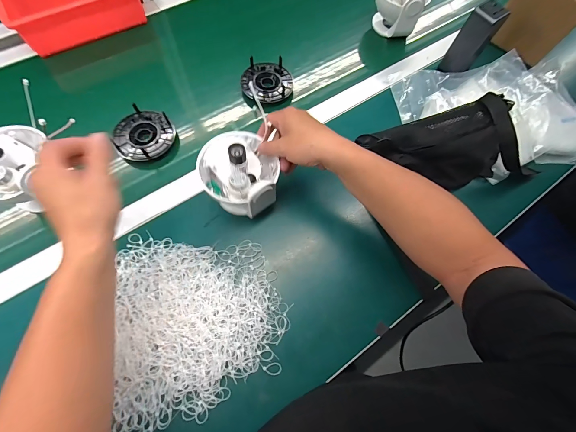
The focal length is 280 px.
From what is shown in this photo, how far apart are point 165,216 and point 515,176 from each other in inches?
23.48

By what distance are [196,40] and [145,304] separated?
0.696 metres

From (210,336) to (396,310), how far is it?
0.275m

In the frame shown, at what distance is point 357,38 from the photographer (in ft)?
2.105

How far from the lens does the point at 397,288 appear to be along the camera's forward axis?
444 millimetres

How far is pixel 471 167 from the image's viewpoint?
0.470 metres

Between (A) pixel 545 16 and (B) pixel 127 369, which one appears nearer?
(B) pixel 127 369

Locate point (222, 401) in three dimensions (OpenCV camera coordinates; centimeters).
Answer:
(-8.5, 24.2, 37.0)

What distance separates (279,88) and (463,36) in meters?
0.348

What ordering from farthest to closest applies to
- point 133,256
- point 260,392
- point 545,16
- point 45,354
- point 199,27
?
1. point 199,27
2. point 545,16
3. point 133,256
4. point 260,392
5. point 45,354

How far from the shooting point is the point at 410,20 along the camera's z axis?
0.566m

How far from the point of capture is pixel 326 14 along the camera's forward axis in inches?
27.87

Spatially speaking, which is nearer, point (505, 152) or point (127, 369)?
point (127, 369)

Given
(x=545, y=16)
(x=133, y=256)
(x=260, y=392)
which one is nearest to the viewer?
(x=260, y=392)

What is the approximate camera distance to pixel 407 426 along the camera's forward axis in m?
0.225

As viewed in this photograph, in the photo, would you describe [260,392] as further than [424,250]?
Yes

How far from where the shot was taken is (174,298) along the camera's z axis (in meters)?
0.387

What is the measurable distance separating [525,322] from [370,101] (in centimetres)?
47.3

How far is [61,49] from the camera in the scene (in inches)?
21.99

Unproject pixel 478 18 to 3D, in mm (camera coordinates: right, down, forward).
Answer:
(326, -336, 470)

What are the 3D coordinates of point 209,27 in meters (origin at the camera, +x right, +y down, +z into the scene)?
(-0.208, -0.500, 0.749)

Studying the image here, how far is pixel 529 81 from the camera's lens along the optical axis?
522mm

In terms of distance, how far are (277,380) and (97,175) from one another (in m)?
0.337
